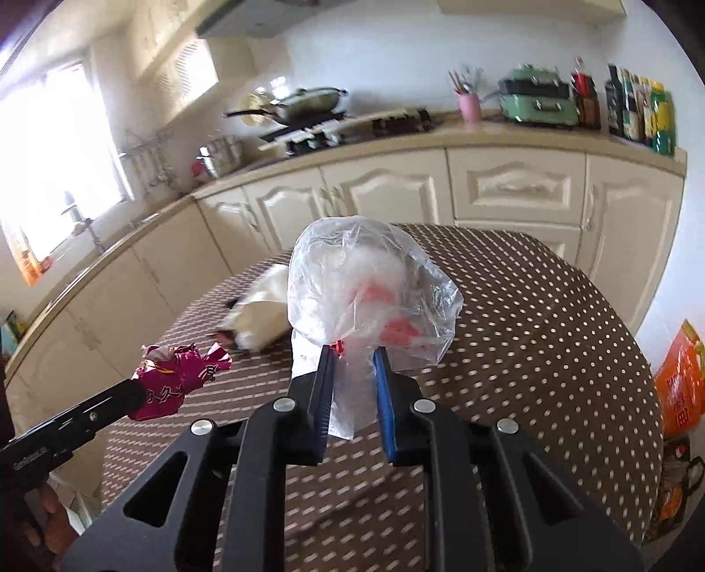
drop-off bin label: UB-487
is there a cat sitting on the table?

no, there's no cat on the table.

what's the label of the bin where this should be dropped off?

the drop-off bin label is UB-487.

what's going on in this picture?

a black gripper is reaching over a table in a kitchen, with a clear plastic bag between its fingers and a person's hand holding another tool with a shiny pink wrapper at its tip.

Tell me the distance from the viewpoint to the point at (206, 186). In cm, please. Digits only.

122.6

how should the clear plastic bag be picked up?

pinch a gathered part of it gently and lift slowly so the thin plastic doesn't tear or slip.

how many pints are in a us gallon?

there are 8 us pints in a us gallon.

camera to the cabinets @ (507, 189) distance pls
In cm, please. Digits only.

62.4

